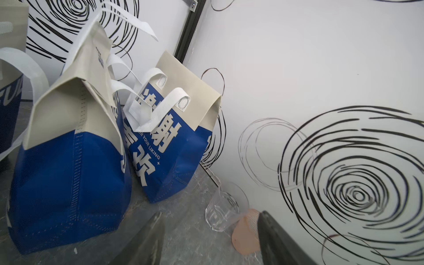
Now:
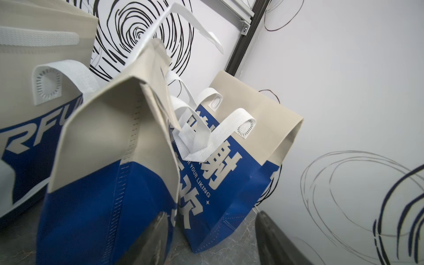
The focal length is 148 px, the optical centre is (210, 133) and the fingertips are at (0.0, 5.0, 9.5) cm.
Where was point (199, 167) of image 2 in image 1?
[150, 137]
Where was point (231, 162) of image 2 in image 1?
[174, 131]
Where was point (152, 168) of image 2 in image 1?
[102, 136]
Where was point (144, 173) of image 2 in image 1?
[96, 139]
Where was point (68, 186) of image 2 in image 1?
[38, 146]
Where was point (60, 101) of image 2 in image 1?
[2, 83]
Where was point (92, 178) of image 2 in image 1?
[55, 142]
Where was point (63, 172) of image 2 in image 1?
[34, 136]
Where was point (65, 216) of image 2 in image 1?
[37, 170]
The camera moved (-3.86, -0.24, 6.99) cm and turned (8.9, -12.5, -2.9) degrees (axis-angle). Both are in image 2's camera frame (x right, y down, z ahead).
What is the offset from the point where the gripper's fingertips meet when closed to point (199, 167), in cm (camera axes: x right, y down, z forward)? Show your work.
Same point in image 1: (150, 137)
Lens distortion: small
Without the rotation = (150, 137) rotated by (-8.9, 12.5, 2.9) degrees = (184, 157)
Shift in x = 184 - 199 = -15 px
Pixels from centre = 184 - 210 = -26 px
Depth = (focal length * move right - pixels from centre * move ahead) / shift = (148 * (-3.86) - (-26) * 6.99) / (-15) = (-571.28 - (-181.74)) / (-15) = -389.54 / (-15) = 26.0 cm
Right of the camera ≈ -1.8 cm
Down from the camera ≈ 5.4 cm
Offset = (right, down, depth) - fingertips = (-1.8, 5.4, 26.0) - (0.0, 5.0, 9.5) = (-1.8, 0.4, 16.5) cm
Between the fingers? no
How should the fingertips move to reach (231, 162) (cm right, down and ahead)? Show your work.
Same point in image 1: (174, 131)
Lens distortion: small
Without the rotation = (174, 131) rotated by (-8.9, 12.5, 2.9) degrees = (206, 153)
Shift in x = 206 - 231 = -25 px
Pixels from centre = 206 - 210 = -4 px
Depth = (focal length * move right - pixels from centre * move ahead) / shift = (148 * (-3.86) - (-4) * 6.99) / (-25) = (-571.28 - (-27.96)) / (-25) = -543.32 / (-25) = 21.7 cm
Right of the camera ≈ 3.1 cm
Down from the camera ≈ 4.0 cm
Offset = (right, down, depth) - fingertips = (3.1, 4.0, 21.7) - (0.0, 5.0, 9.5) = (3.1, -1.0, 12.2) cm
Between the fingers? no
